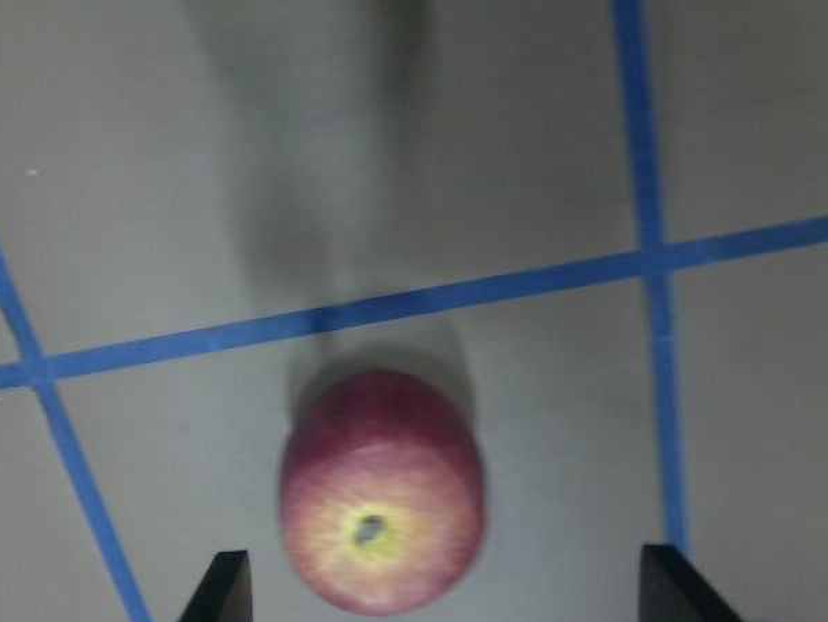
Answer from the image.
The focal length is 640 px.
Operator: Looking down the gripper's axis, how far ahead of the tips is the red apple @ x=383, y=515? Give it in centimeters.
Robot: Ignoring sideways offset, the red apple @ x=383, y=515 is ahead of the fingertips along the approach axis by 3.9 cm.
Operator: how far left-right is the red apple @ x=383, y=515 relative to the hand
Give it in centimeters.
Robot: The left/right gap between the gripper fingers and the red apple @ x=383, y=515 measures 1.5 cm left.
